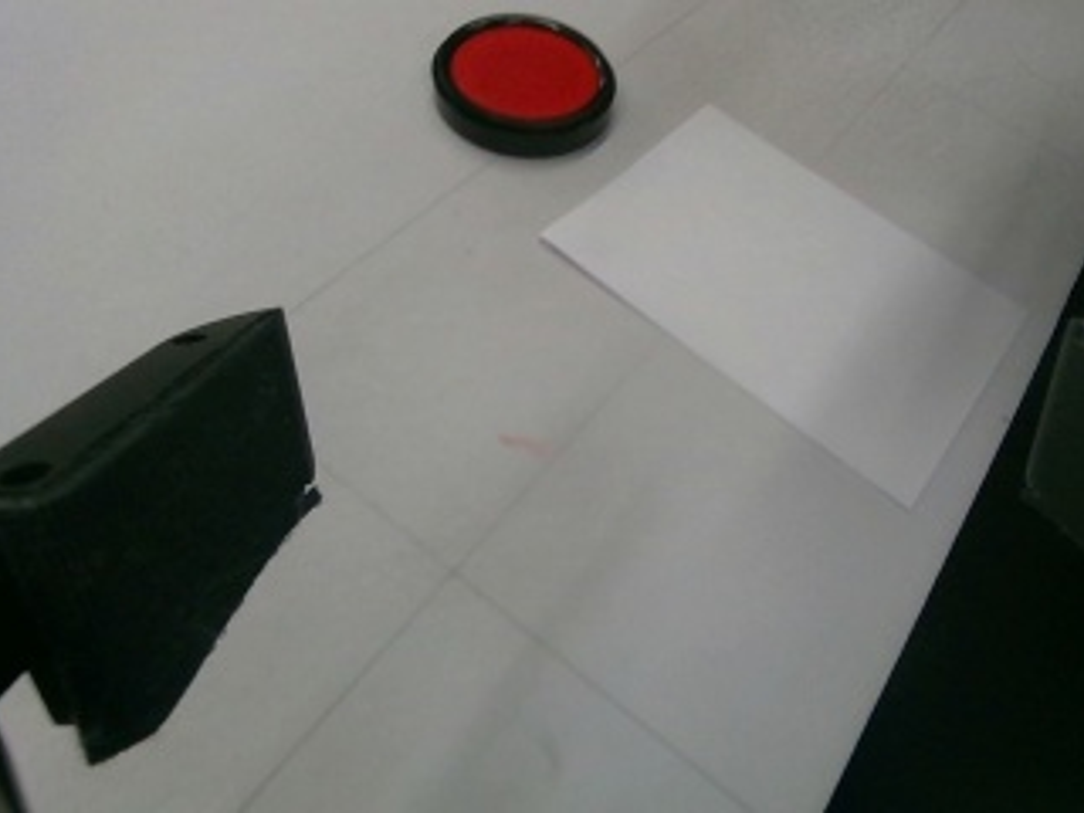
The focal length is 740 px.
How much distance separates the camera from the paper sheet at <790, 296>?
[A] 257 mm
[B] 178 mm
A
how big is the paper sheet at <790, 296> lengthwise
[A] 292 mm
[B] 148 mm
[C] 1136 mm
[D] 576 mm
B
